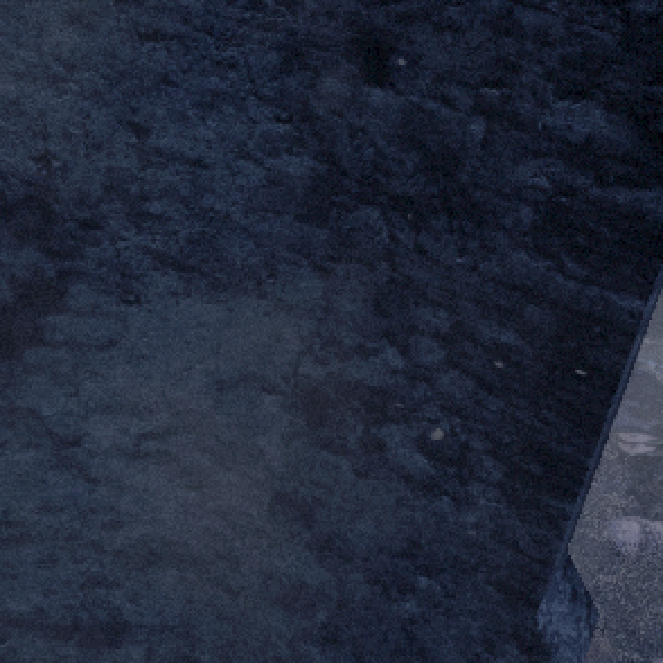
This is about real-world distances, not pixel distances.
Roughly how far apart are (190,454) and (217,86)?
5.51ft

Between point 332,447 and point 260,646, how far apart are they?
116 centimetres

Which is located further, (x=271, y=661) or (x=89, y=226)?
(x=271, y=661)

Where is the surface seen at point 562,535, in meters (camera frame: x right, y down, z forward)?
(0.96, 0.83, 2.91)

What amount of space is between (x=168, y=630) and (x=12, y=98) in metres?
2.64

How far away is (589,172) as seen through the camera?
253 centimetres

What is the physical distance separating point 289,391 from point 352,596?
993 mm

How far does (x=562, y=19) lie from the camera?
2.45 meters

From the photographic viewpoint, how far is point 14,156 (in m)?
2.93

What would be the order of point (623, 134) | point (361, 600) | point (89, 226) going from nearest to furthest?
point (623, 134)
point (89, 226)
point (361, 600)

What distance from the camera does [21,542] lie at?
144 inches

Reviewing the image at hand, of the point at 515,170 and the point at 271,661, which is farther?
the point at 271,661

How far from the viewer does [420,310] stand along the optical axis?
302 cm

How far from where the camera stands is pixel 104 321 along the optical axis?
3253 millimetres

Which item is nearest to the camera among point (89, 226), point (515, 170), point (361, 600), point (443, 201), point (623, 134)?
point (623, 134)

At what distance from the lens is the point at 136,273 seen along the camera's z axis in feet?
10.4

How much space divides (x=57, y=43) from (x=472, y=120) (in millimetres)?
1556

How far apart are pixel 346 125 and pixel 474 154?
22.9 inches

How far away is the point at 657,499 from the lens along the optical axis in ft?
28.3

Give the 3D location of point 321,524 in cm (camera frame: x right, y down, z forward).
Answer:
(-2, 87, 346)

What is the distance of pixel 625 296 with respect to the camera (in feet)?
8.39

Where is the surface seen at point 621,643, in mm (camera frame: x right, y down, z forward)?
(2534, 2696, 6150)

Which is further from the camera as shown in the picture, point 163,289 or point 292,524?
point 292,524
